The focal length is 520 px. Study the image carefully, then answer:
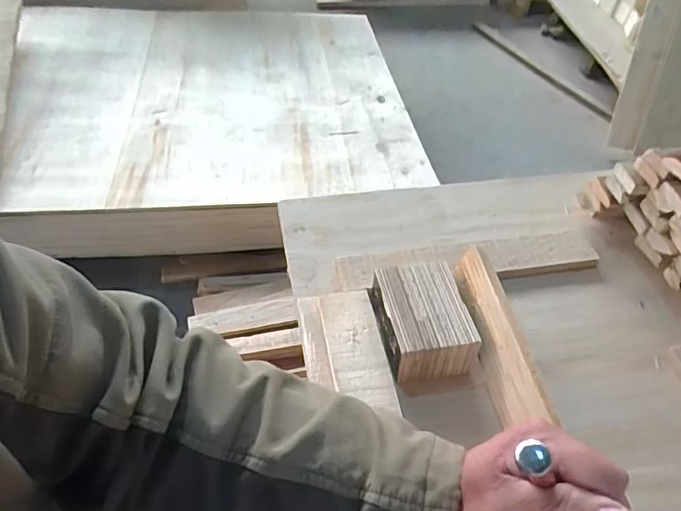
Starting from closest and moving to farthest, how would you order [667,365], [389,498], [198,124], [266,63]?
[389,498] → [667,365] → [198,124] → [266,63]

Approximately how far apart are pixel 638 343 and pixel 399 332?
30.8 cm

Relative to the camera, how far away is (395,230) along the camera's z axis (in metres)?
0.748

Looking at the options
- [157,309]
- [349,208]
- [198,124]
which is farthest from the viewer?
[198,124]

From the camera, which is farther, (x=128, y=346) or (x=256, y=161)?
(x=256, y=161)

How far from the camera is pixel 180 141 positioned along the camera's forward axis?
1466 mm

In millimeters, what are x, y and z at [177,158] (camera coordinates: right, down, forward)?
(-445, -265, 1425)

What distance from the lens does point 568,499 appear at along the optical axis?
26.1cm

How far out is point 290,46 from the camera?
219.4cm

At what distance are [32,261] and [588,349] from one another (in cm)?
57.9

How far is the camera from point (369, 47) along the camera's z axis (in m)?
2.288

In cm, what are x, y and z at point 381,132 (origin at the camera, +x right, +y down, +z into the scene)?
(13.0, -39.2, 165.6)

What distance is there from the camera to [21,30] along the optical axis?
1.778 metres

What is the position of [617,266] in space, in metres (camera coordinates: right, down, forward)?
(0.382, 0.016, 0.718)

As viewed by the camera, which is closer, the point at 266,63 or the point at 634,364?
the point at 634,364

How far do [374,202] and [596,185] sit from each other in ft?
1.045

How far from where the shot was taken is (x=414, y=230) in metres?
0.748

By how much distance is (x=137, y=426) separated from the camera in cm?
29.2

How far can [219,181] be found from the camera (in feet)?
4.592

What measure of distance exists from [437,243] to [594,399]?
0.275 metres

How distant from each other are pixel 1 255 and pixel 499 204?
2.267ft

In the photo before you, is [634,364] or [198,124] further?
[198,124]

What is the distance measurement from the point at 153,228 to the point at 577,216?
1.001 m
